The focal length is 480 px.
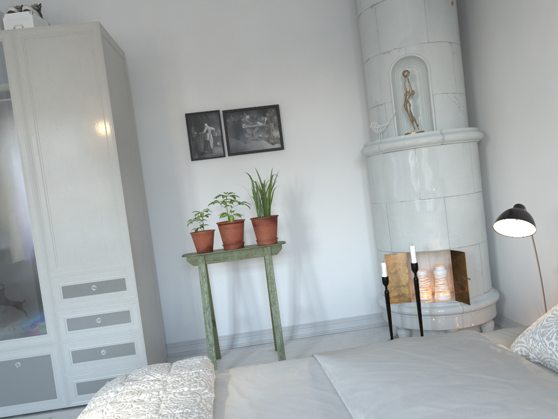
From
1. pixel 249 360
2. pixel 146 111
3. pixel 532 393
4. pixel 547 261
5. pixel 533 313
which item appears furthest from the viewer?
pixel 146 111

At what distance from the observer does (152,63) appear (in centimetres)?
347

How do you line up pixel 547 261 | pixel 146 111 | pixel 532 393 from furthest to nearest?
pixel 146 111, pixel 547 261, pixel 532 393

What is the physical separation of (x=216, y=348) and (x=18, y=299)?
2.87 metres

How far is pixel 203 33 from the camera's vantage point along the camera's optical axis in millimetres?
3493

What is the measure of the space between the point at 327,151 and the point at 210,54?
1.10 meters

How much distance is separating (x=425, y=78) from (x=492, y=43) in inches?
18.1

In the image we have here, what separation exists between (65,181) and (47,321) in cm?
81

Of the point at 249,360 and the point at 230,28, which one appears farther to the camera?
the point at 230,28

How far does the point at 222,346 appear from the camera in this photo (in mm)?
3568

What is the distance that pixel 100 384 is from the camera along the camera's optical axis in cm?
282

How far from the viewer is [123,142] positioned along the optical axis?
117 inches

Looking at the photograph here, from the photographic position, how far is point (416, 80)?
3016 mm

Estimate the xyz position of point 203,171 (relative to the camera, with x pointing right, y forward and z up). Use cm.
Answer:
(-55, 354, 34)

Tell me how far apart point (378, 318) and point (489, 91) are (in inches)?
69.9

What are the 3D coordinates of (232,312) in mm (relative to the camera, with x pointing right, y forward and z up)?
(-344, 3607, -705)

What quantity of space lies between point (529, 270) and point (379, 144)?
1.16m

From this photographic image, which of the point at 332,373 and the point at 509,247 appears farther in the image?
the point at 509,247

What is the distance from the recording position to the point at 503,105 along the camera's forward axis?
2931 millimetres

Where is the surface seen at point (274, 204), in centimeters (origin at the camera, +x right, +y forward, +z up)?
(-3, 359, 10)

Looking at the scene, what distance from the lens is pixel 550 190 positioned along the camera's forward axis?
2593 millimetres

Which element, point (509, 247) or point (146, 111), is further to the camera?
point (146, 111)

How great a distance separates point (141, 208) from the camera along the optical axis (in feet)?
10.7
